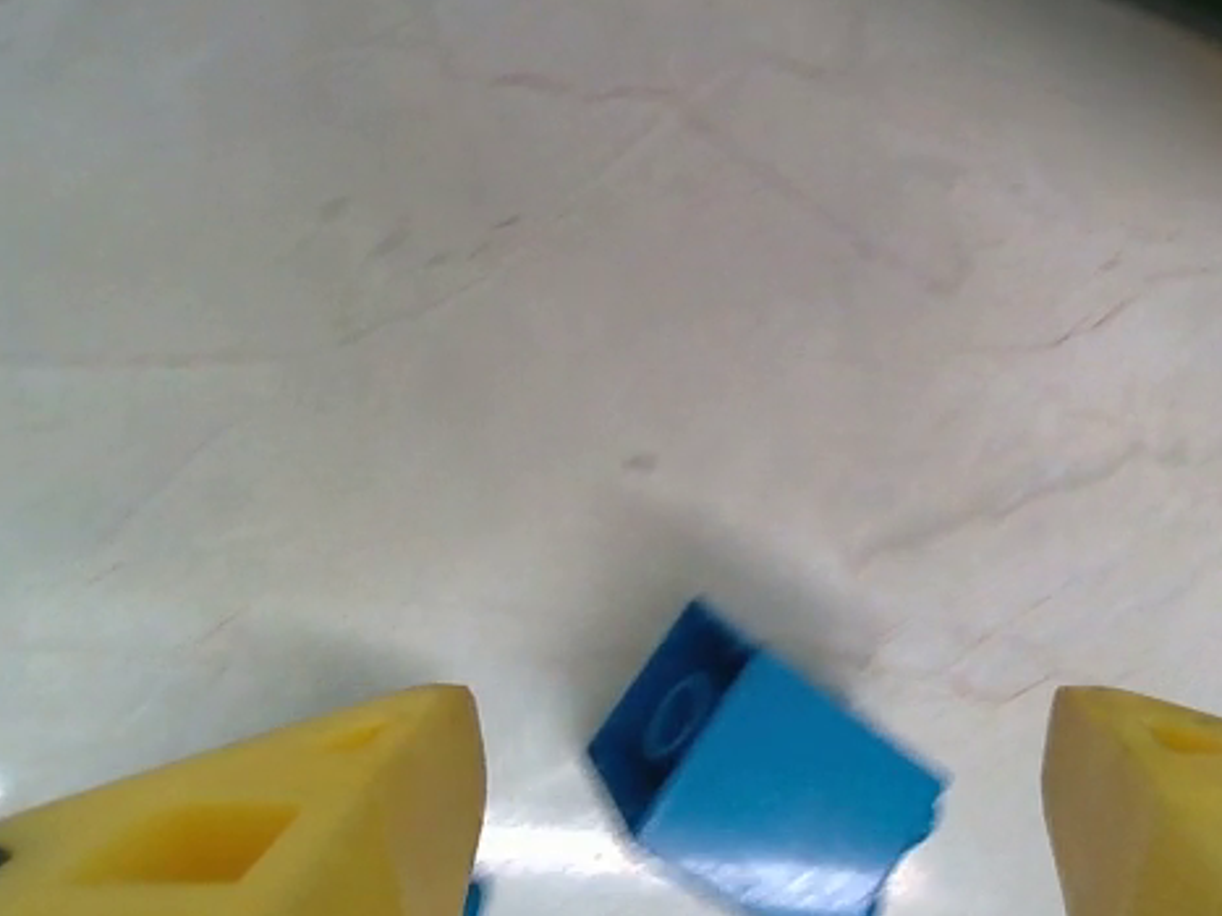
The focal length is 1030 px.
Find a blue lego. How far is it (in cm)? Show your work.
Pixel: (765, 778)
Endpoints: (623, 697), (889, 879)
Size in pixels = sqrt((889 - 623)**2 + (879 - 697)**2) = 322 px
Real size ~ 4.8 cm
Distance from the camera = focal length * real size / size in pixels = 1030 * 4.8 / 322 = 15.4 cm
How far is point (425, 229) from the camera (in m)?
0.155
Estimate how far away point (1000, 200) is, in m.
0.190
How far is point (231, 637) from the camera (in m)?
0.146
